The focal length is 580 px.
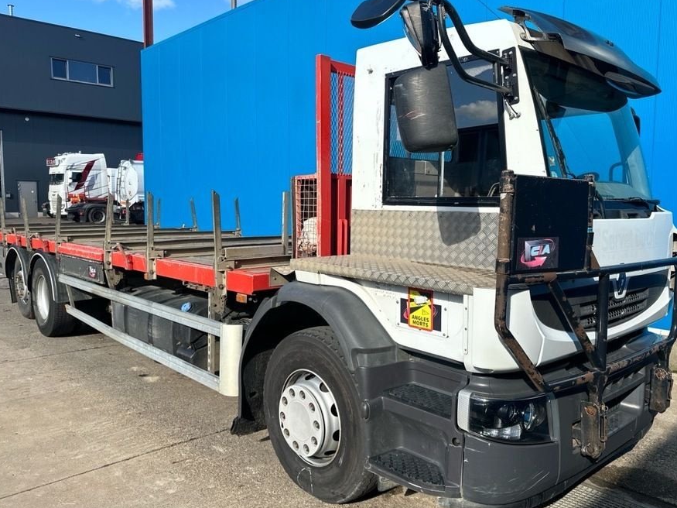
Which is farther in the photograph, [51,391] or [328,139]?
[51,391]

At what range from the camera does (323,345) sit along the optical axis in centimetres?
312

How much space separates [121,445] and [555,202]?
137 inches

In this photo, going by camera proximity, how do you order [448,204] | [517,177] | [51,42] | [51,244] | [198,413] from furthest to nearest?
[51,42] → [51,244] → [198,413] → [448,204] → [517,177]

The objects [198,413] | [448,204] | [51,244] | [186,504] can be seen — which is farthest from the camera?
[51,244]

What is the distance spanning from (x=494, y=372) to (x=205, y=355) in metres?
2.75

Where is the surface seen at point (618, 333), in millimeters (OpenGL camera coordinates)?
(1474, -417, -2996)

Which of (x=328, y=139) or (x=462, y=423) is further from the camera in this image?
(x=328, y=139)

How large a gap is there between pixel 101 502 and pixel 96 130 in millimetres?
33654

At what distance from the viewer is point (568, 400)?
103 inches

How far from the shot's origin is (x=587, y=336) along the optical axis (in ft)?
8.44

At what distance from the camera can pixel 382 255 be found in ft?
10.7

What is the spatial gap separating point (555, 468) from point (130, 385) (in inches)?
168

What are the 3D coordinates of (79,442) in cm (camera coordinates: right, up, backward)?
(-190, -138, -427)

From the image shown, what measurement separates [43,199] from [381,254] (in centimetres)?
3311

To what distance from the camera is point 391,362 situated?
9.61 ft

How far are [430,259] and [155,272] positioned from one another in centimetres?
288

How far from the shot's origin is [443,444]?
8.51 feet

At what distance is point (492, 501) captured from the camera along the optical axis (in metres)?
2.47

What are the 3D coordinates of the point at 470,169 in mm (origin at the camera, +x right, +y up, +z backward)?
(664, 425, -2867)

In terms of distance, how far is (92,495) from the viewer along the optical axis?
354 cm

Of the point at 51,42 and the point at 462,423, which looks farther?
the point at 51,42

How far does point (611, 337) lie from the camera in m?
2.93
